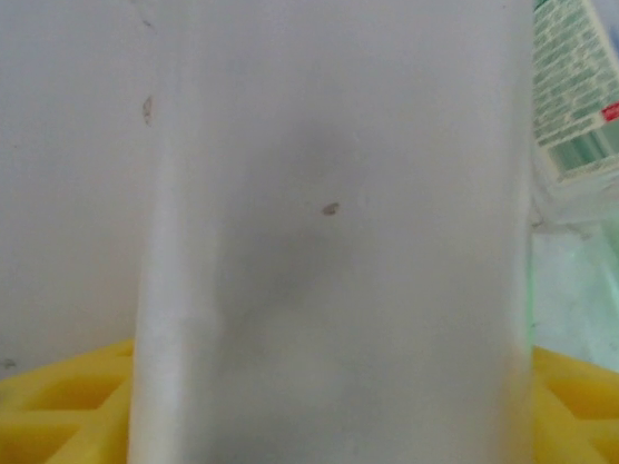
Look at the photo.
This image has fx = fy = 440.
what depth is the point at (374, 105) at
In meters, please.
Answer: 0.068
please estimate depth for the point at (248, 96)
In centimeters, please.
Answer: 6.7
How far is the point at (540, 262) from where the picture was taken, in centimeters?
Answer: 13.6
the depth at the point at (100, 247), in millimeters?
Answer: 95
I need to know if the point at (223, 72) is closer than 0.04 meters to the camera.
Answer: no
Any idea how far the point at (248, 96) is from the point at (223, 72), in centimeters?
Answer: 0.6
